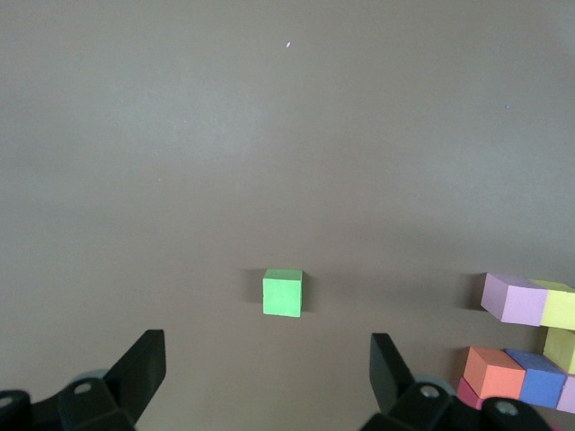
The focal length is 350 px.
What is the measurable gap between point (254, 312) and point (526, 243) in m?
0.477

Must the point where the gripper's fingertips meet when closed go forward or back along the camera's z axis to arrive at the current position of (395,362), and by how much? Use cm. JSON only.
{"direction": "back", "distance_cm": 4.1}

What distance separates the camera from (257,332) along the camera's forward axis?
2.041 ft

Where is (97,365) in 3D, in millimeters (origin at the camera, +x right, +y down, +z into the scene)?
(-362, 273, 647)

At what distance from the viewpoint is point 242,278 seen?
23.98 inches

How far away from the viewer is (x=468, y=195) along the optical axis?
0.569 m

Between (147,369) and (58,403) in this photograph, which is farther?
(147,369)

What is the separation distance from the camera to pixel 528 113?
0.547 metres

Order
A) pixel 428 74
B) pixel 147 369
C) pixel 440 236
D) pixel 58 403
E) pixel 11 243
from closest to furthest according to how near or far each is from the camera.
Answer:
1. pixel 58 403
2. pixel 147 369
3. pixel 428 74
4. pixel 440 236
5. pixel 11 243

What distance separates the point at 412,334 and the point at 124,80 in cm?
65.3

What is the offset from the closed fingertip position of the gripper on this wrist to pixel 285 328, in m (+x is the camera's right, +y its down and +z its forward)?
(0.001, 0.131, 0.454)

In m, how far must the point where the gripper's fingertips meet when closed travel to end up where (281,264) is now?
0.438

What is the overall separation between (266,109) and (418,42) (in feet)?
0.850

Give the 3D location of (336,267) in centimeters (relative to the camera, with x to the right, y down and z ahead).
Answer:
(7.9, 8.2, 59.8)

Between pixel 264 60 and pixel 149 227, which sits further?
pixel 149 227

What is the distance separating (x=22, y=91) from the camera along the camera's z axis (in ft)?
1.905

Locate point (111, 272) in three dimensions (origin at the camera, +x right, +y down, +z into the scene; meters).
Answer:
(-0.320, 0.095, 0.620)

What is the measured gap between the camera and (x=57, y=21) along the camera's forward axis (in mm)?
561

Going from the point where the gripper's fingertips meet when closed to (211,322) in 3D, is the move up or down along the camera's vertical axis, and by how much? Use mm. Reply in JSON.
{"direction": "down", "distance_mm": 124}

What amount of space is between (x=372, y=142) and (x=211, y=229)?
1.004ft

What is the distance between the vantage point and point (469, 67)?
541 mm

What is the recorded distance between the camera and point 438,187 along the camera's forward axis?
0.570 meters

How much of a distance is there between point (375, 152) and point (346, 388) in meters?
0.423

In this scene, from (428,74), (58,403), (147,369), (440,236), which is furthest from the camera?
(440,236)

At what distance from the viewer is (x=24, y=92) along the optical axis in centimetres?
58.1

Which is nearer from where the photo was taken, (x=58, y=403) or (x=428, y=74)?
(x=58, y=403)

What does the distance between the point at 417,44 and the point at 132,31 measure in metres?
0.455
